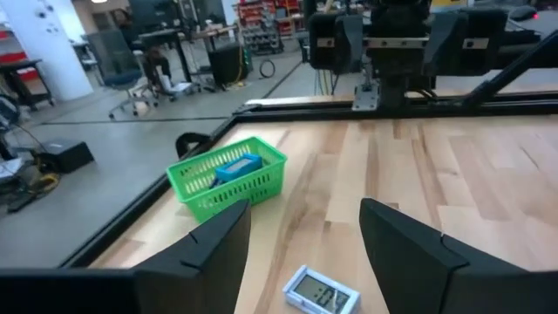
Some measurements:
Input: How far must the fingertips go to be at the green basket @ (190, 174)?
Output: approximately 36.1 centimeters
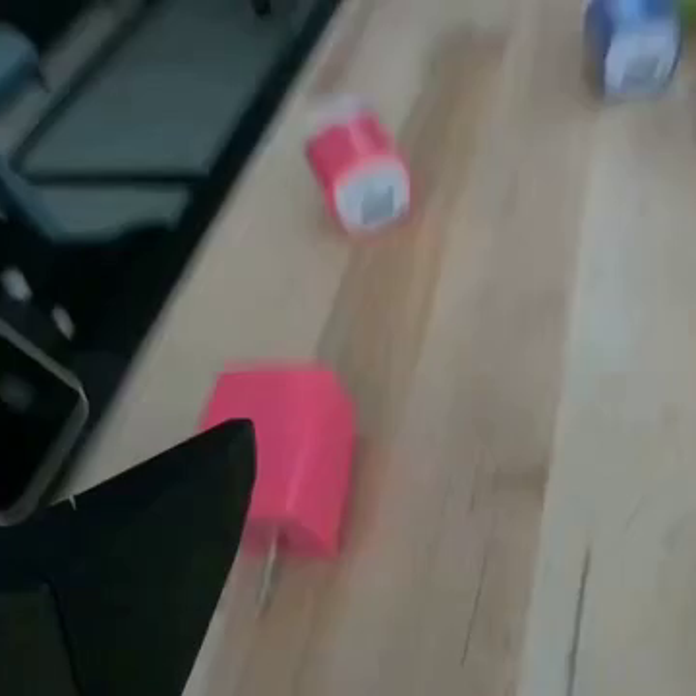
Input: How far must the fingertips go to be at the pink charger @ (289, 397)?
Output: approximately 7.0 centimeters
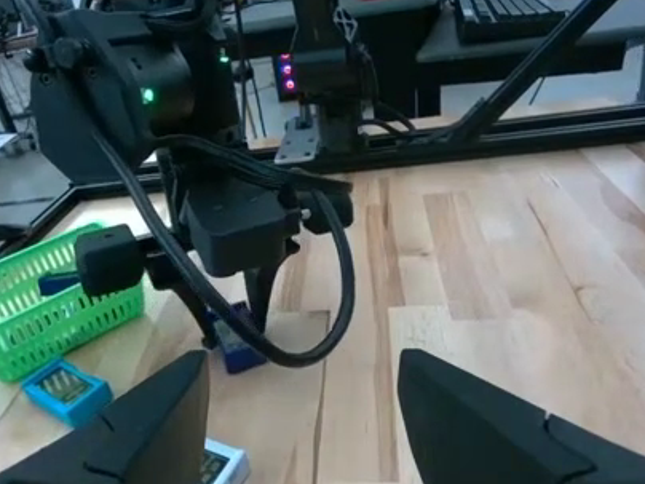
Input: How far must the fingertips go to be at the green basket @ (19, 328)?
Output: approximately 32.7 centimeters
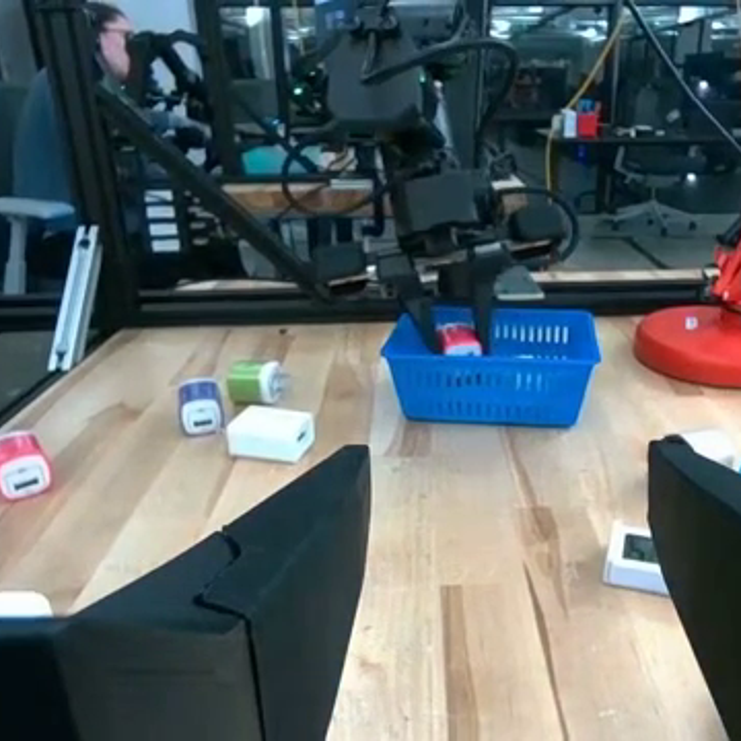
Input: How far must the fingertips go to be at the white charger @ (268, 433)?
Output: approximately 35.9 centimeters
